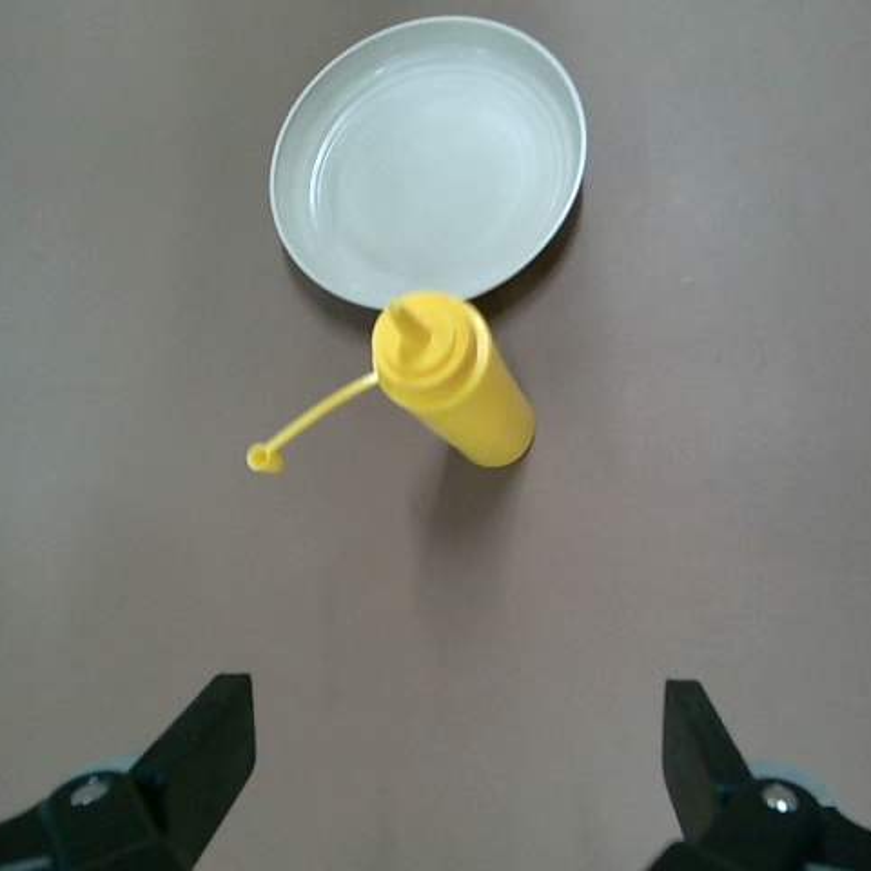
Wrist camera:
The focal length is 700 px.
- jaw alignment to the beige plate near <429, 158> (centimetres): left 3.8, up 20.3
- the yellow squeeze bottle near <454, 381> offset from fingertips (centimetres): left 0.9, up 6.9, forward 10.9
